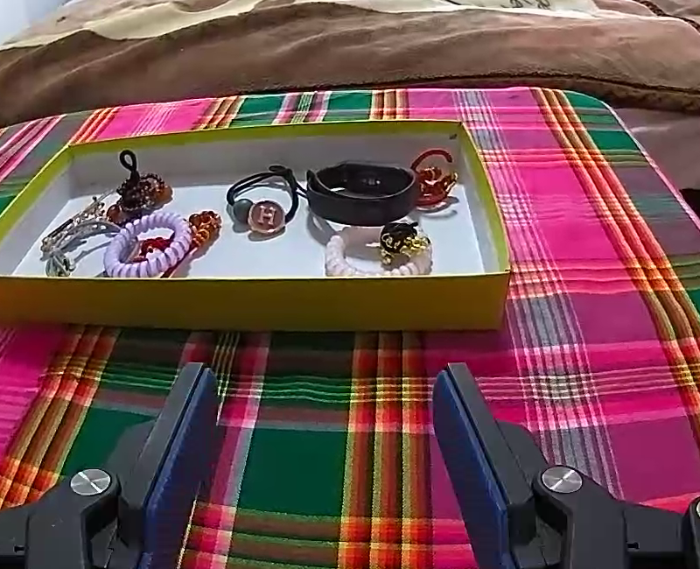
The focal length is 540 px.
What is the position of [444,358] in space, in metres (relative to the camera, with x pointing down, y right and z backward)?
(0.032, 0.040, -0.226)

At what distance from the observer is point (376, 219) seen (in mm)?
277

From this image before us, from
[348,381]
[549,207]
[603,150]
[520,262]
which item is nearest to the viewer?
[348,381]

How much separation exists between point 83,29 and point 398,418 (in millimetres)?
956

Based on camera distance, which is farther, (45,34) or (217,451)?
(45,34)

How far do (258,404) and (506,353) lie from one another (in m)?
0.107

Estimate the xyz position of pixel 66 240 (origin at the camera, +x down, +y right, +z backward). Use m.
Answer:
(-0.024, -0.170, -0.293)

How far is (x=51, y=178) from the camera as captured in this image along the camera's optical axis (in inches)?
12.75

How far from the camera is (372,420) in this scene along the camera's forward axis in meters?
0.205

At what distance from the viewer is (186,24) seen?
0.842 m

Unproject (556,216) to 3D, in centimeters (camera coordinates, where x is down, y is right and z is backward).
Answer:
(-3.8, 12.2, -30.1)

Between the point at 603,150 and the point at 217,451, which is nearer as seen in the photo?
the point at 217,451

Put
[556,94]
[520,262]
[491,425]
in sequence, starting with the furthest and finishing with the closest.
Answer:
[556,94], [520,262], [491,425]

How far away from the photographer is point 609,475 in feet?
0.579

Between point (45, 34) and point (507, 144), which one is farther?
point (45, 34)

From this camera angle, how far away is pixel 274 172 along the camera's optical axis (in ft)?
1.103

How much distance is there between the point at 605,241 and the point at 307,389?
0.184 m

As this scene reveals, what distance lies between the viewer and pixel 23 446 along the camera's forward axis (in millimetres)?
193

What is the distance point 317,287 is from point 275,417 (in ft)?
0.182

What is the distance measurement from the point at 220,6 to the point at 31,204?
2.675 feet

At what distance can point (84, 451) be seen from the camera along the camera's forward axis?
0.637 feet

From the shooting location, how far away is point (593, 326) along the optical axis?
0.759 ft

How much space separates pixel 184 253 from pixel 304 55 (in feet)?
1.867
